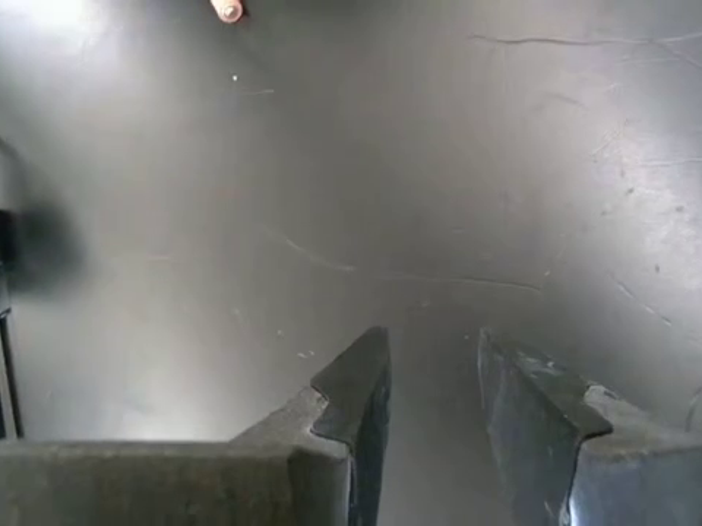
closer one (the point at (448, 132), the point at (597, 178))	The point at (597, 178)
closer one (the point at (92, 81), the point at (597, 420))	The point at (597, 420)
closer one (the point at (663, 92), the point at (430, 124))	The point at (663, 92)
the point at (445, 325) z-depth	0.154 meters
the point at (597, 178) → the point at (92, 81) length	0.246 meters
